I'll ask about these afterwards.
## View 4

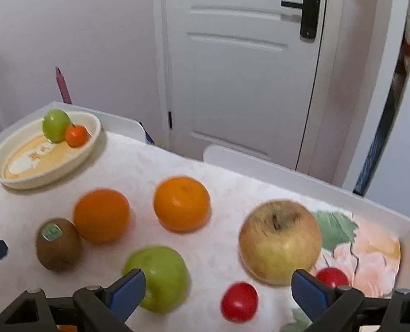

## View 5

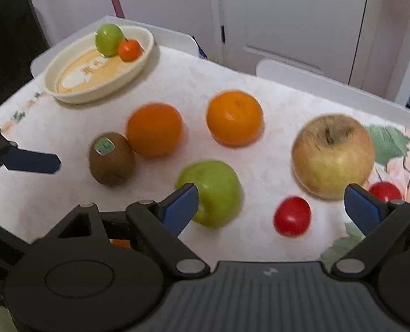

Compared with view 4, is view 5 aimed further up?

no

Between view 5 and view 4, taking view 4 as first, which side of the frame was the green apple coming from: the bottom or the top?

the bottom

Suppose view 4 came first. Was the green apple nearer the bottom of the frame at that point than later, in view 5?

yes

